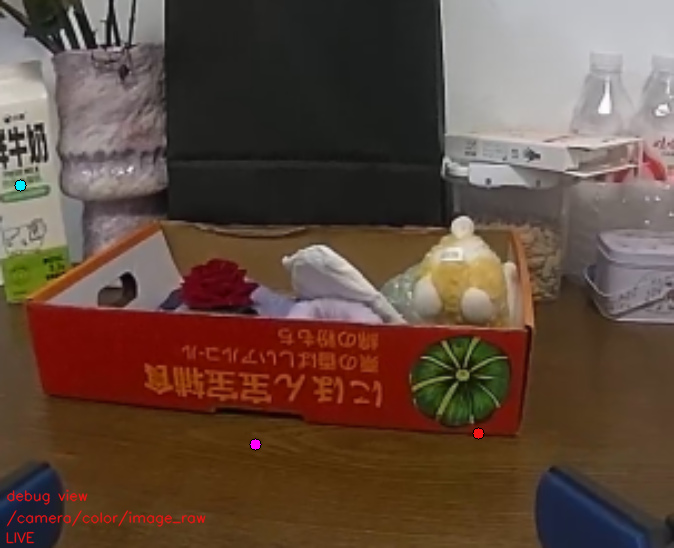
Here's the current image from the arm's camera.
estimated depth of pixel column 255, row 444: 42 cm
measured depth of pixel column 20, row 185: 65 cm
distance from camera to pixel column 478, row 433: 42 cm
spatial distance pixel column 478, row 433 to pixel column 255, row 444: 13 cm
